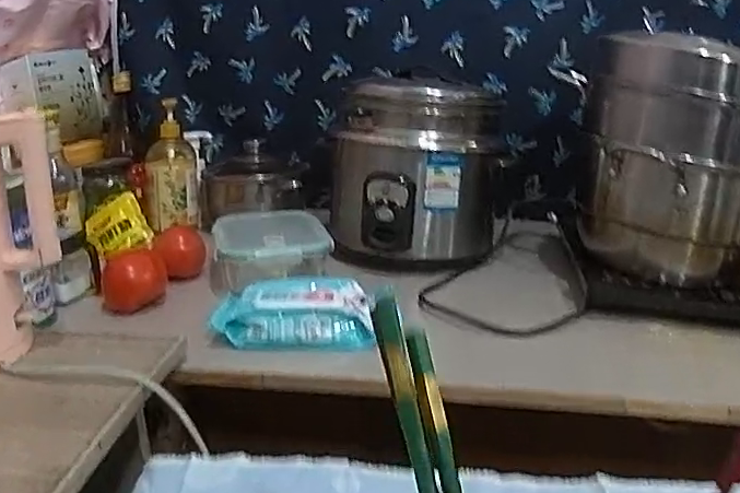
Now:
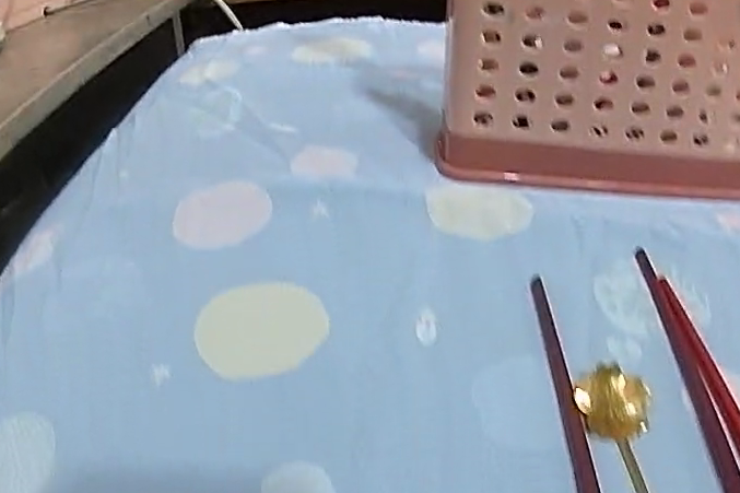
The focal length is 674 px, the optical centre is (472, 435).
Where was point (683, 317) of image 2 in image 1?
out of view
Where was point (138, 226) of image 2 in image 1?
out of view
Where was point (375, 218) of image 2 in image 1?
out of view
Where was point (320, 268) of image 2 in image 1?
out of view
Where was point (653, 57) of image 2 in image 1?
out of view
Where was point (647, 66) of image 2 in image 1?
out of view
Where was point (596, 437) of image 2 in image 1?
out of view
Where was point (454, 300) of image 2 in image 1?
out of view
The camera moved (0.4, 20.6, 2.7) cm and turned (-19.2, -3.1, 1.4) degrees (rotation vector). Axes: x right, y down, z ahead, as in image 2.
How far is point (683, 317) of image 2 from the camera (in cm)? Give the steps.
Match in image 1: out of view, so can't triangulate
Depth by eye: about 26.4 cm
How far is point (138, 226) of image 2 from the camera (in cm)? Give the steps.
Match in image 1: out of view, so can't triangulate
Depth by eye: about 28.8 cm
